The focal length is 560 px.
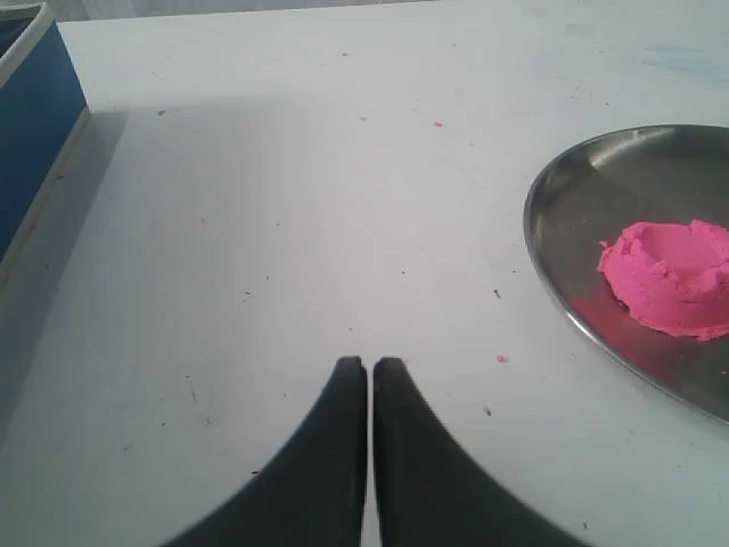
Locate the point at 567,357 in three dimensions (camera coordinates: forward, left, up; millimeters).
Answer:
(285, -103, -55)

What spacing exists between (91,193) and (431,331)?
0.265 m

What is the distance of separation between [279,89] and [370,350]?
12.39 inches

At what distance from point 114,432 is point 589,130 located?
393 millimetres

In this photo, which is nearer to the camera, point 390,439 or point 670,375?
point 390,439

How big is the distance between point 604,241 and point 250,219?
0.741 feet

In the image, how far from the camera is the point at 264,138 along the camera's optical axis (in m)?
0.453

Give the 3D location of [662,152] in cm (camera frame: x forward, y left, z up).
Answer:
(40.5, -21.4, 6.9)

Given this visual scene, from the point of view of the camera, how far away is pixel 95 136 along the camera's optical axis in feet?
1.519

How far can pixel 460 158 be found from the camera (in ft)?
1.391

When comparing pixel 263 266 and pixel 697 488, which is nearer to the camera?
pixel 697 488

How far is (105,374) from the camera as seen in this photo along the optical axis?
283 millimetres

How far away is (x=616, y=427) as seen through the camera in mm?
255

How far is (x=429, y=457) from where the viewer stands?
79 mm

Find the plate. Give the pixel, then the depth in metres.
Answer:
(570, 181), 0.382 metres

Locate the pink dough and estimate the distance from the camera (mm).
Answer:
(672, 274), 281 mm

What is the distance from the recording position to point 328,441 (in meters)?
0.083

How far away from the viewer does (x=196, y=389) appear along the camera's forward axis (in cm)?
27.5

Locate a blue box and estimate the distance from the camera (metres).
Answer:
(29,127), 0.389 metres

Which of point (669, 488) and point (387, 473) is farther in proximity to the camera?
point (669, 488)
